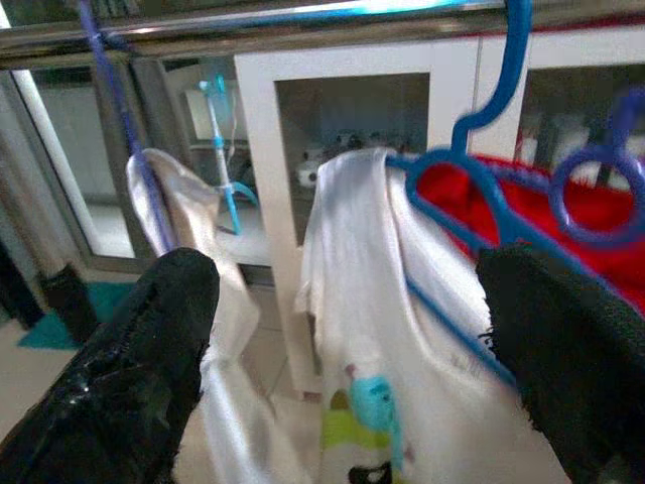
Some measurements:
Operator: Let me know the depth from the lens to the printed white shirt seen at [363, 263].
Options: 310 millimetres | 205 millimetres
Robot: 310 millimetres
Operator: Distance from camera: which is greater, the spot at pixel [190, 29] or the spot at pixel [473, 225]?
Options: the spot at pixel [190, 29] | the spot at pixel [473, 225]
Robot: the spot at pixel [473, 225]
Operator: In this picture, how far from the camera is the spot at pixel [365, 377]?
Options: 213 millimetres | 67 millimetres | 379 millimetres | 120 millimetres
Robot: 379 millimetres
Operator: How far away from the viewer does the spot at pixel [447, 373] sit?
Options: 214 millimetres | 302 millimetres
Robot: 214 millimetres
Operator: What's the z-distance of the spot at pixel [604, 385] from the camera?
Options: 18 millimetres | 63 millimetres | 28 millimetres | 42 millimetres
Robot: 63 millimetres
